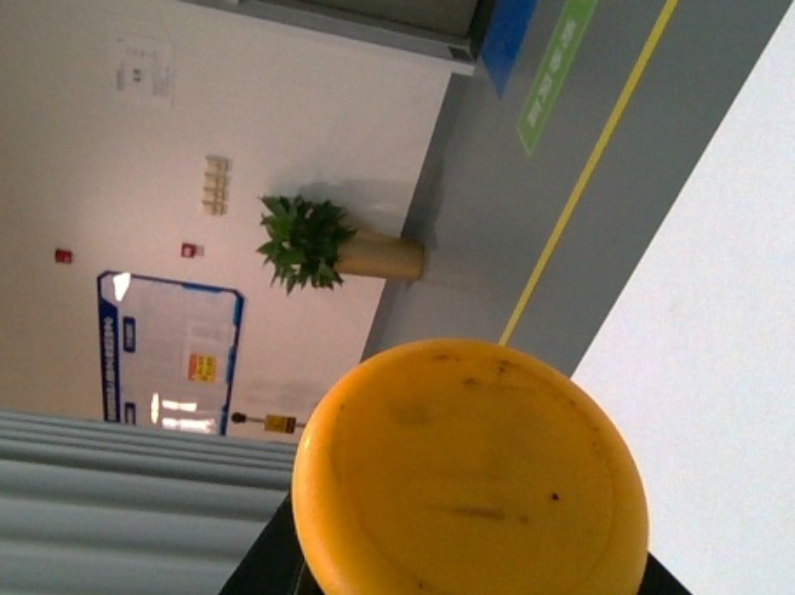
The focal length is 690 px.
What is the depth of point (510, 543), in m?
0.066
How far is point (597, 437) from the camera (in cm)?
7.4
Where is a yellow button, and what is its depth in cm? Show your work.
Location: (468, 498)
Opposite edges: (294, 510), (646, 510)
Span in pixels = 646 - 294 = 352 px
Real span ~ 3.6 cm
Distance from the camera = focal length * real span / span in pixels = 690 * 3.6 / 352 = 7.1 cm
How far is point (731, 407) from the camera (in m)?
0.402
